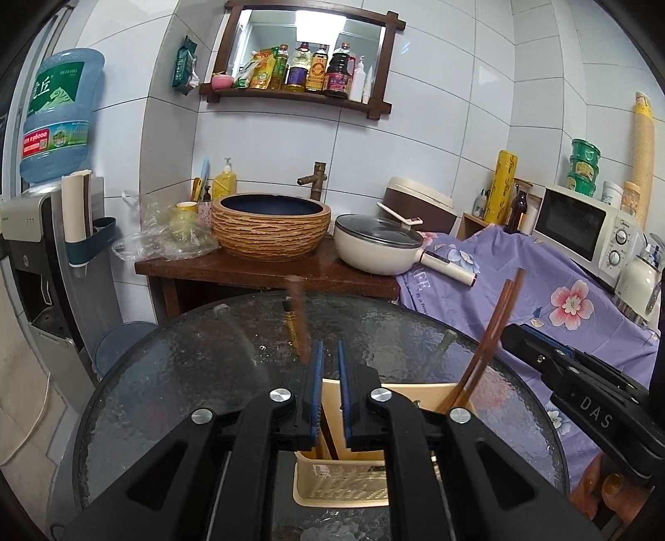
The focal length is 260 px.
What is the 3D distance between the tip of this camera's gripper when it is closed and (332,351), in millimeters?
323

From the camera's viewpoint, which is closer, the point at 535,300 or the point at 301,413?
the point at 301,413

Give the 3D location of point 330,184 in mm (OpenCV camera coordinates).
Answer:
(-6, -395, 1011)

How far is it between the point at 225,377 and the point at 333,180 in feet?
2.90

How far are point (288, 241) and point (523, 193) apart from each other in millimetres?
942

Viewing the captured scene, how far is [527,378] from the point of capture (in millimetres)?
511

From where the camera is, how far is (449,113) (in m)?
0.90

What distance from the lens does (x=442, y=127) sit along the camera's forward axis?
3.039 feet

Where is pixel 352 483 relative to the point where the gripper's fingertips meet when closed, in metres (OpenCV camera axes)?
(0.016, 0.122, 0.020)

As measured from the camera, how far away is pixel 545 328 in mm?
557

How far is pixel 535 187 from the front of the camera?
30.99 inches

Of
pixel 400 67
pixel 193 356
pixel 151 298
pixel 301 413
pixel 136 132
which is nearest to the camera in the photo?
pixel 301 413

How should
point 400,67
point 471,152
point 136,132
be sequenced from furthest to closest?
1. point 471,152
2. point 400,67
3. point 136,132

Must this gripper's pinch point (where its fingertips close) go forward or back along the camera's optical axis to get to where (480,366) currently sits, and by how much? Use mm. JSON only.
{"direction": "forward", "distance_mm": 48}

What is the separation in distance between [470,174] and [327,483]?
51.53 inches

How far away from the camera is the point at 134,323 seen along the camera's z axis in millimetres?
706

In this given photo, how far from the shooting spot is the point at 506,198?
90.5 centimetres

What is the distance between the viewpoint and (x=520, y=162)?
89.2 centimetres

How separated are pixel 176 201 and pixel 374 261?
30.12 inches

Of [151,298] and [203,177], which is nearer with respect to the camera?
[151,298]

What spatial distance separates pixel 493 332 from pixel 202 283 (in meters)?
0.85

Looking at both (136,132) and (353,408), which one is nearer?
(353,408)

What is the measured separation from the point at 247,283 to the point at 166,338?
0.979 feet

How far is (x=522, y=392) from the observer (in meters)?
0.38

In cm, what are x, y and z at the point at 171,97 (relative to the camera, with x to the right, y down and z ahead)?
(-52.1, -59.3, 54.0)

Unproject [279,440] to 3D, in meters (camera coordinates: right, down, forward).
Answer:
(-0.016, 0.049, 0.066)

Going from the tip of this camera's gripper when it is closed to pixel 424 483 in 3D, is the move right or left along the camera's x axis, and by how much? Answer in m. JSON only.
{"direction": "right", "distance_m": 0.022}
